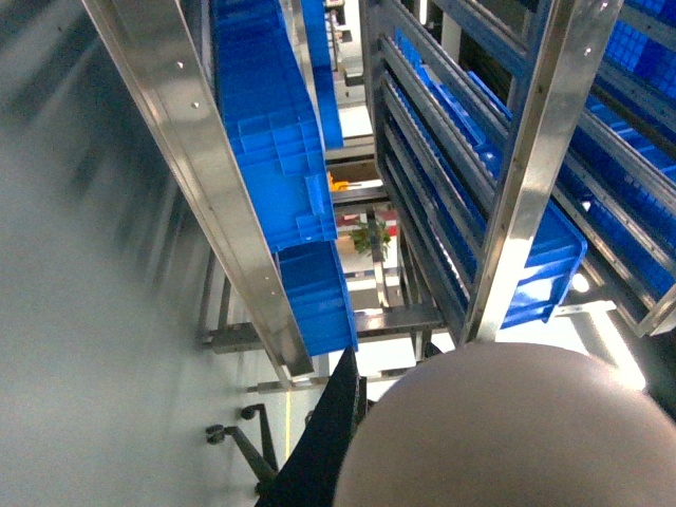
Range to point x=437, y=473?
7.7 cm.

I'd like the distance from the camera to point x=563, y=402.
8.3 cm.

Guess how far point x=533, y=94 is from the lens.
64.1 cm.

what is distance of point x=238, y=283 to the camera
92.3 cm.

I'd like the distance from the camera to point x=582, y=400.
8.3 cm.

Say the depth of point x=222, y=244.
82.2 cm.

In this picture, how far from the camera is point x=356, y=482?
8.5 cm.

